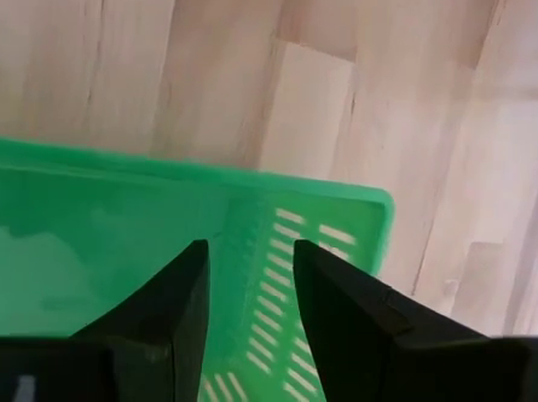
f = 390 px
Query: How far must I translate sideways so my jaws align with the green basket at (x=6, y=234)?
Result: For the green basket at (x=6, y=234): 8.5 cm to the left.
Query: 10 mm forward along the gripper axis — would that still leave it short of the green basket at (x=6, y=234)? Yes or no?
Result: Yes.
